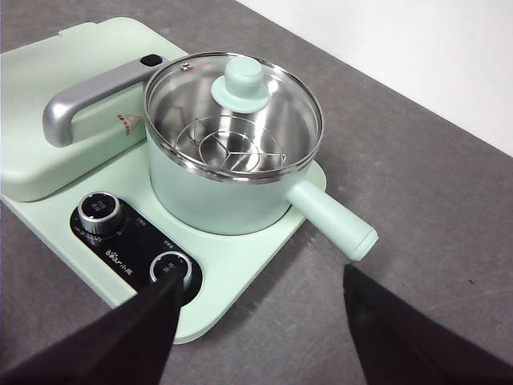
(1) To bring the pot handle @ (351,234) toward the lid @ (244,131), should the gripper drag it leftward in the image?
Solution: yes
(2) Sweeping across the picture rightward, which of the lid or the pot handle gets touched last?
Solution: the pot handle
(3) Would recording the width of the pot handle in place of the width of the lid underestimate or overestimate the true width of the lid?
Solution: underestimate
